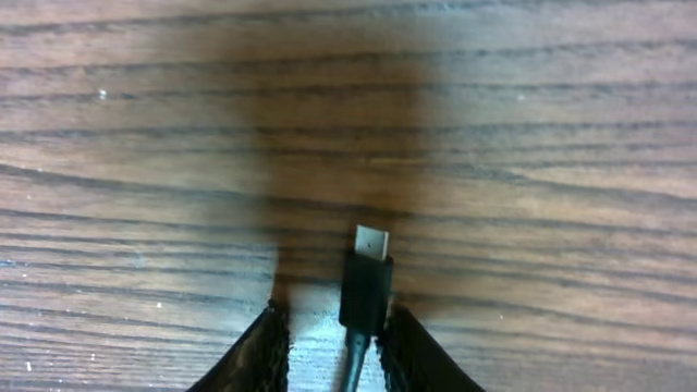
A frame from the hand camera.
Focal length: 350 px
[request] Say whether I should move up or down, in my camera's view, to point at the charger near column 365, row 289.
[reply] up
